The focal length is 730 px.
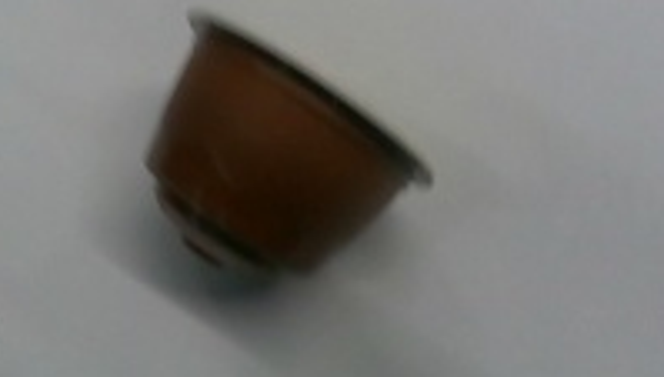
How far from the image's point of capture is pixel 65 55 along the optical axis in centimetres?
15.9

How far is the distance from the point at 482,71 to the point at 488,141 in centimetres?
1.8

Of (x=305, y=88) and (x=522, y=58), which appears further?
(x=522, y=58)

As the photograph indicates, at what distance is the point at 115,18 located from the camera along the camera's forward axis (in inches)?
6.45

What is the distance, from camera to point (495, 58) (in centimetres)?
17.3

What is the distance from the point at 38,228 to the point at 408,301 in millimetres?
76

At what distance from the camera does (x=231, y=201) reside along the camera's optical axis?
4.41 inches

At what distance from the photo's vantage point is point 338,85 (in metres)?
0.165

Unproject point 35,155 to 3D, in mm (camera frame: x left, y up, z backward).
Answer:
(64, 7, -149)

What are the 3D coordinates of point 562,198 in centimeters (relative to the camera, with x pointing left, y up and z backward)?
(-4.9, -0.2, -16.1)

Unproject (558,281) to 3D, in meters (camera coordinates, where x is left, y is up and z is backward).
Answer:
(-0.045, -0.019, -0.154)

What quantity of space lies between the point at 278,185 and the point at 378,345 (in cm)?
4.9

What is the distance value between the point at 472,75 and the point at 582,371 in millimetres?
68

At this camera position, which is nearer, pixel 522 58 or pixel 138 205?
pixel 138 205

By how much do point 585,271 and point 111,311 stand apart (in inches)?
3.79

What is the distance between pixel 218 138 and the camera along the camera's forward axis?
112 mm

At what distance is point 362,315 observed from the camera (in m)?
0.146

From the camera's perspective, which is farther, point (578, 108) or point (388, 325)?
point (578, 108)

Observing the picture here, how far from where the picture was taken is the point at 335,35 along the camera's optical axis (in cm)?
17.0

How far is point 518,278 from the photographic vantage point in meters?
0.153

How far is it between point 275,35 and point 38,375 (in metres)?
0.090

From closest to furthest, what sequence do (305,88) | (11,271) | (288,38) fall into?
(305,88) < (11,271) < (288,38)

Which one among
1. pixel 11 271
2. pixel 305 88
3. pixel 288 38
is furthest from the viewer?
pixel 288 38
